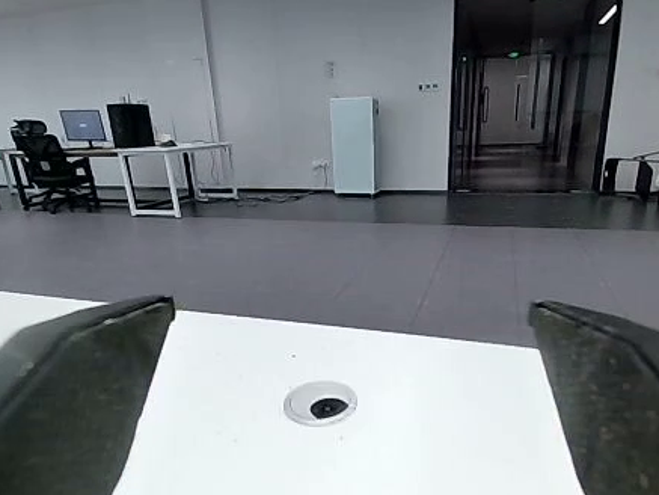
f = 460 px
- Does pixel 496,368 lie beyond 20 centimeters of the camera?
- Yes
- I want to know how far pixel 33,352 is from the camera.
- 6.5 centimeters
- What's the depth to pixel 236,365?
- 41.3 centimeters
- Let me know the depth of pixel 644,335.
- 6.6 centimeters
